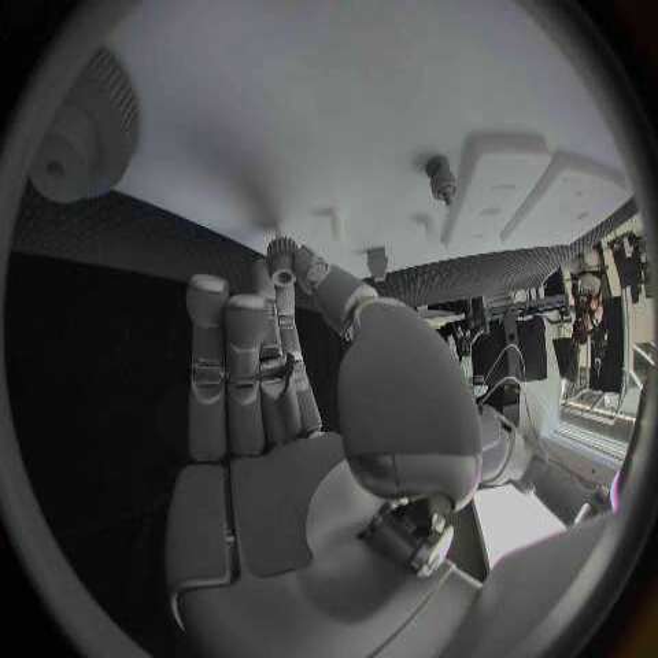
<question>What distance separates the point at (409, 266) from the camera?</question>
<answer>About 0.223 meters from the camera.</answer>
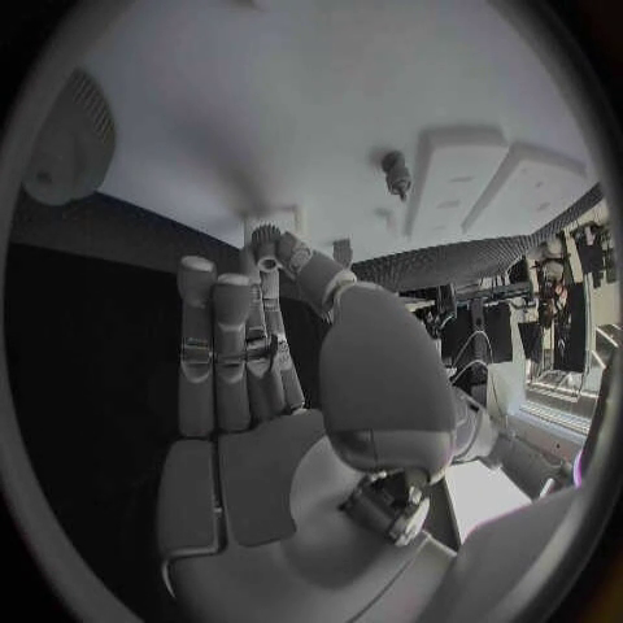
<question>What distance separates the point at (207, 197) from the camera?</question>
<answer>About 0.092 meters from the camera.</answer>
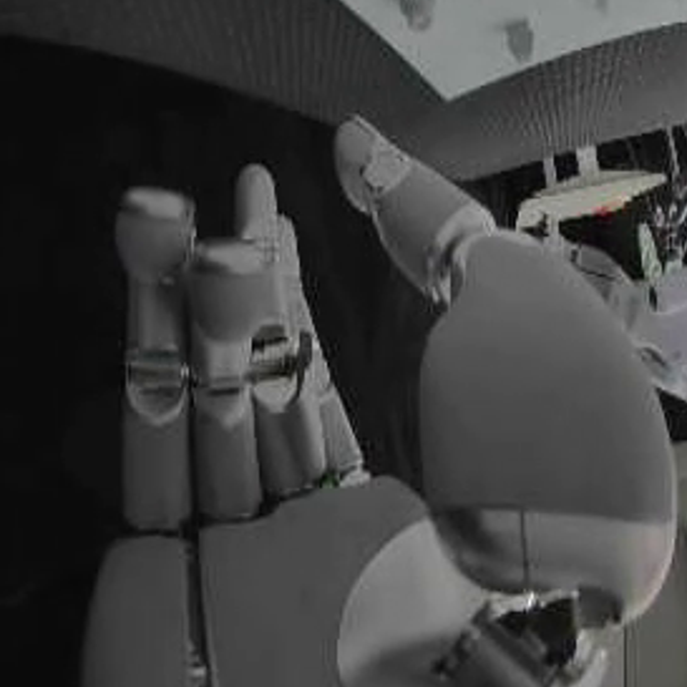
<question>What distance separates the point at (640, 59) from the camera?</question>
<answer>About 0.214 meters from the camera.</answer>
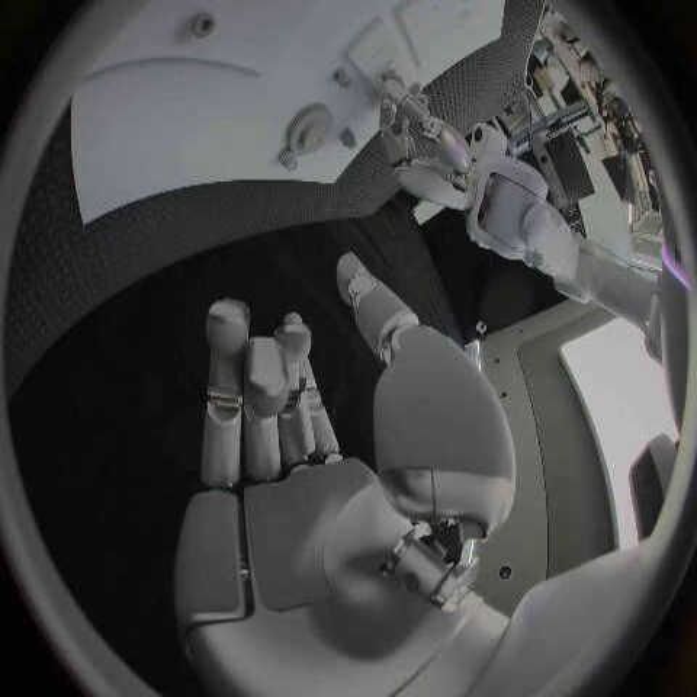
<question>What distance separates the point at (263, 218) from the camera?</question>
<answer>About 0.308 meters from the camera.</answer>
